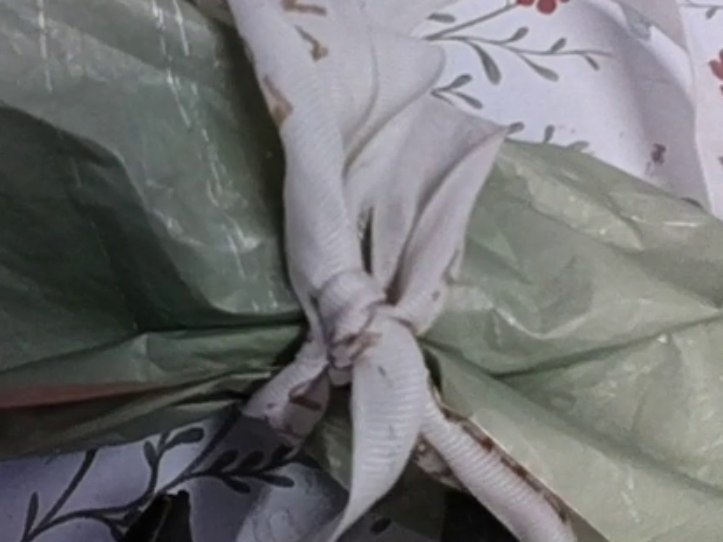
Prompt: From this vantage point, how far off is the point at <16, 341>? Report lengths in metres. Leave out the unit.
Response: 0.084

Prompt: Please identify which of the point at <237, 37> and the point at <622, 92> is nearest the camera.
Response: point at <237, 37>

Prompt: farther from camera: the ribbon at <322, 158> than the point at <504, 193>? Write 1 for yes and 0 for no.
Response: 0

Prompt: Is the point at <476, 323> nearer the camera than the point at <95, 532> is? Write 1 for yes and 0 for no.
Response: 1

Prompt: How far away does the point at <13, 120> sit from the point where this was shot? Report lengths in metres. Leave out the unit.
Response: 0.071

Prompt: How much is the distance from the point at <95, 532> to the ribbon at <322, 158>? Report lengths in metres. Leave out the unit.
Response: 0.096

